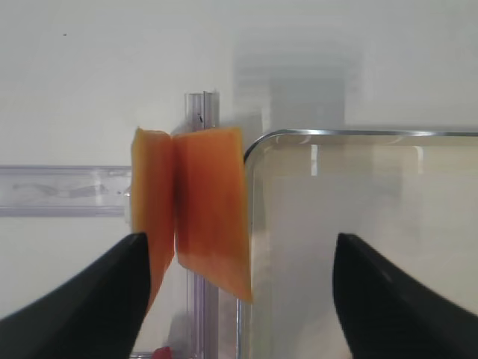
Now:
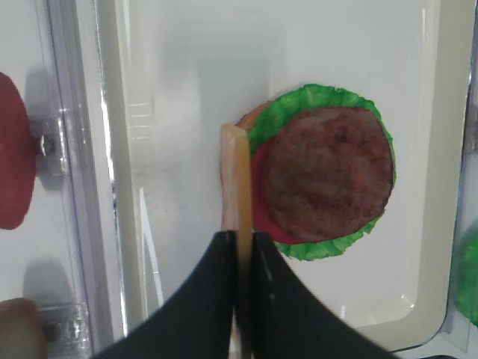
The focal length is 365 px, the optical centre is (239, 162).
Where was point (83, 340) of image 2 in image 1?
out of view
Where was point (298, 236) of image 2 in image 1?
out of view
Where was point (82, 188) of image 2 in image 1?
out of view
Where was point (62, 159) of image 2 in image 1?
out of view
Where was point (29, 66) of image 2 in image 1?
[175, 312]
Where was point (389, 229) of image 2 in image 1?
out of view
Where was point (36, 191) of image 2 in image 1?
out of view
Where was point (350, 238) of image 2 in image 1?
out of view
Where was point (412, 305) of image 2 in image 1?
out of view
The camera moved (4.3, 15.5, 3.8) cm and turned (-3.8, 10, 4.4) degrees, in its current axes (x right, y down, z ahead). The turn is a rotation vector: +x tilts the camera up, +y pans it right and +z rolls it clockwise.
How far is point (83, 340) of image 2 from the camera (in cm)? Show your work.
Same point in image 1: out of view, so can't triangulate
Estimated depth ≈ 25.4 cm
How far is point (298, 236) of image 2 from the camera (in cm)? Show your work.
Same point in image 1: out of view, so can't triangulate
Estimated depth ≈ 23.3 cm
